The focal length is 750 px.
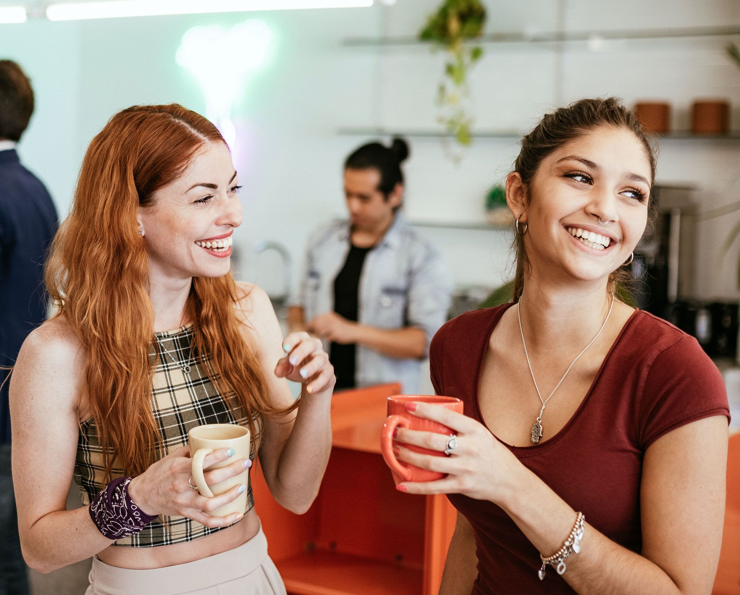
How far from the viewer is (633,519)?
1097 mm

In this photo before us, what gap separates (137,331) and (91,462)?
233mm

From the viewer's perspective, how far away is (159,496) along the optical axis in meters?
1.05

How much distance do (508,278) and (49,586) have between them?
6.93 feet

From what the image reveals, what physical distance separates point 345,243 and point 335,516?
4.48 feet

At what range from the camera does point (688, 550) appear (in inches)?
40.0

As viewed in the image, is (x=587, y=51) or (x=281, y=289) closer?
(x=587, y=51)

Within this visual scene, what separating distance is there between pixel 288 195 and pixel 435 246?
3.64 ft

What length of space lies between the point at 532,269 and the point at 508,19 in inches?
137

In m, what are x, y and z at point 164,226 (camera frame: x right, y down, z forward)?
(-0.36, -0.12, 1.31)

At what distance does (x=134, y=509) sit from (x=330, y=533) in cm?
115

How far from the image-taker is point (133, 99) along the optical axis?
17.8 feet

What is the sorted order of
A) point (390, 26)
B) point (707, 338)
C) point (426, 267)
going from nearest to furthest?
point (426, 267), point (707, 338), point (390, 26)

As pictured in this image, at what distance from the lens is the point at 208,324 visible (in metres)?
1.40

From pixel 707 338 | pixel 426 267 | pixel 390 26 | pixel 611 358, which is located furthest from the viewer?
pixel 390 26

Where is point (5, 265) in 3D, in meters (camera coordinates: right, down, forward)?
(-1.18, -0.10, 2.42)

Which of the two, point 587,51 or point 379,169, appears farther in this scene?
point 587,51

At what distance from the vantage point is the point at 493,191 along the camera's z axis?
4367mm

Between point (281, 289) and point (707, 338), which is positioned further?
point (281, 289)

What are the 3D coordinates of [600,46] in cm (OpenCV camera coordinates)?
(130, -141, 421)

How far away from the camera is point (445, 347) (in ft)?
4.62

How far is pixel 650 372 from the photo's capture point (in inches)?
43.2

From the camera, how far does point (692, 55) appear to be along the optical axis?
13.3 feet
